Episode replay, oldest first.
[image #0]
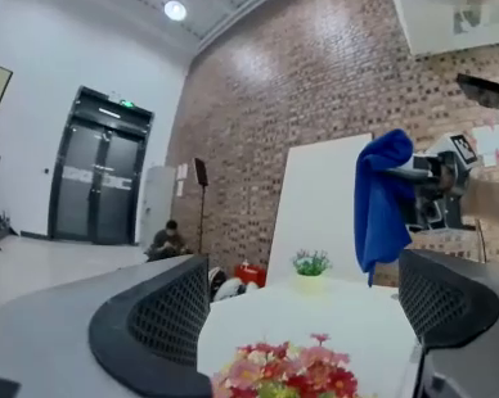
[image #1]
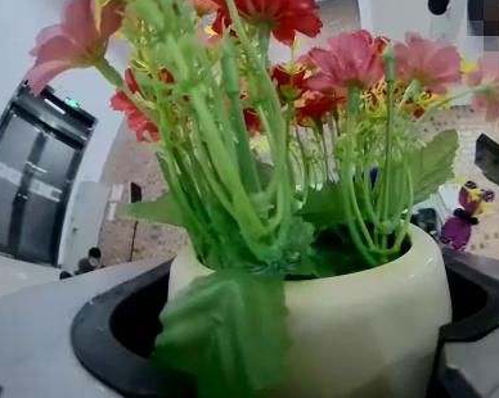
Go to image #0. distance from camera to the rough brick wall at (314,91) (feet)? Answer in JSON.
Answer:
{"answer_ft": 6.0}
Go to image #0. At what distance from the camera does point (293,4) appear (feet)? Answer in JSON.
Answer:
{"answer_ft": 7.3}
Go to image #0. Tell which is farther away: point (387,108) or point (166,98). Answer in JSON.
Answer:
{"answer": "point (166,98)"}
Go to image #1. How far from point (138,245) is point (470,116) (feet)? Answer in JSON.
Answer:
{"answer_ft": 13.4}
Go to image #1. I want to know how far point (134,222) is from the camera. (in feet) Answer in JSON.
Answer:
{"answer_ft": 9.4}
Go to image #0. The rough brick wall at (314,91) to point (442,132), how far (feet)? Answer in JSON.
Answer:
{"answer_ft": 4.5}
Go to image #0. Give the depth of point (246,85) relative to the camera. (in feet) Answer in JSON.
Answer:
{"answer_ft": 9.1}
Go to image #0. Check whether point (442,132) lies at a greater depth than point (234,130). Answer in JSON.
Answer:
{"answer": false}
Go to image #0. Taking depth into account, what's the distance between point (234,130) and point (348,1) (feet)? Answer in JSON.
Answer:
{"answer_ft": 8.0}
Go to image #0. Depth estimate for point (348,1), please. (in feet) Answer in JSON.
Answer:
{"answer_ft": 4.9}
